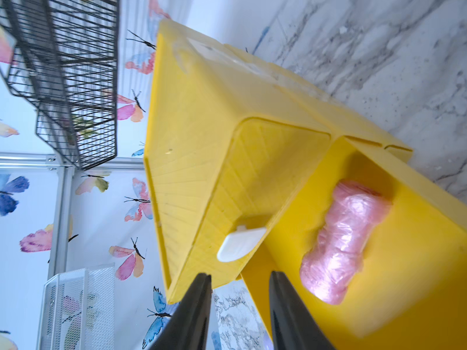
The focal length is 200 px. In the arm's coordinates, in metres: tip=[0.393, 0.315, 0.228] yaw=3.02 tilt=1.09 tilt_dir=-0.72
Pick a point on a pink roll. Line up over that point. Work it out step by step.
Pink roll: pixel (331, 263)
Going straight down, the gripper lands at: (360, 247)
Offset right in the image: about -0.018 m
Offset up in the image: about -0.015 m
Image right, in the arm's axes = (cos(yaw), sin(yaw)) = (cos(3.02), sin(3.02)) = (-0.993, 0.121)
Image up, in the arm's axes = (-sin(yaw), cos(yaw)) = (-0.121, -0.993)
Move = offset right * image right + offset up * image up = -0.018 * (-0.993, 0.121) + (-0.015) * (-0.121, -0.993) = (0.020, 0.013) m
New position = tip + move = (0.393, 0.315) + (0.020, 0.013) = (0.413, 0.328) m
Length of the move = sqrt(0.020^2 + 0.013^2) = 0.024 m
Lined up before the move (within 0.02 m)? 0.024 >= 0.02, so no
